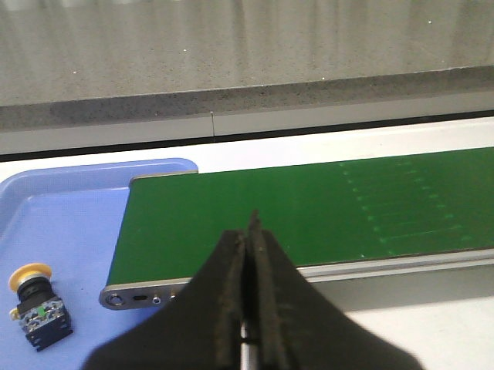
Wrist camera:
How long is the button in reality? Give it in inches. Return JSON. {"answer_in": 3.2}
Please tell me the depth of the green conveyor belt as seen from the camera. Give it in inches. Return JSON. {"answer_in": 14.8}
